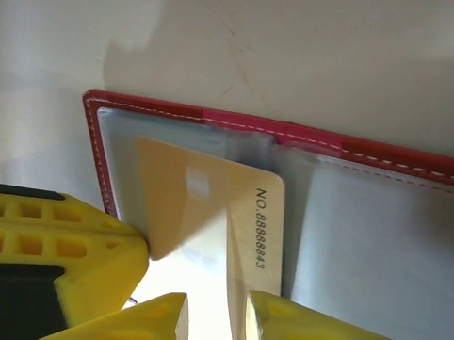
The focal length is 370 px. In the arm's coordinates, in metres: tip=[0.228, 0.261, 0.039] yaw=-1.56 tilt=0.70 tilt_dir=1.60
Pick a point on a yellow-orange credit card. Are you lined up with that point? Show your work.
Yellow-orange credit card: pixel (224, 216)
Where the gripper would land if lowered straight down: (258, 273)
Error right in the image ≈ -0.013 m
Error up in the image ≈ 0.015 m
Image right, in the arm's axes = (cos(yaw), sin(yaw)) = (cos(-1.56), sin(-1.56)) = (0.011, -1.000)
Image up, in the arm's axes = (-sin(yaw), cos(yaw)) = (1.000, 0.011)
Move = error right × image right + error up × image up = -0.013 × (0.011, -1.000) + 0.015 × (1.000, 0.011) = (0.015, 0.013) m
Goal = tip + move = (0.228, 0.261) + (0.015, 0.013) = (0.243, 0.274) m
Length of the move = √(0.015² + 0.013²) = 0.01985 m
Lined up (within 0.02 m)? 0.01985 < 0.02, so yes
